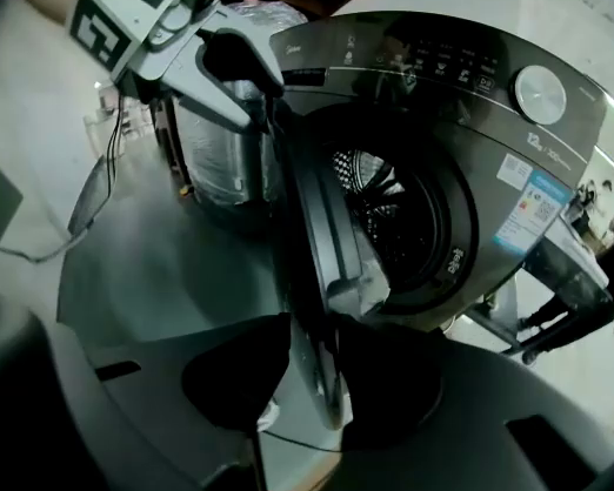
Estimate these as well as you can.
1. Estimate depth: the point at (221, 206).
859 mm
2. How far does the camera sit from the point at (354, 75)?
183 mm
3. Give me the depth of the point at (384, 174).
268 mm
4. How far from the camera would you say the point at (460, 102) is?
121 mm
5. How far away does the point at (459, 246) sit from the point where this was shot?
221 mm
6. Checking: how far is the point at (452, 119) from my camera right now?
139 mm
7. the depth at the point at (199, 145)?
668 mm
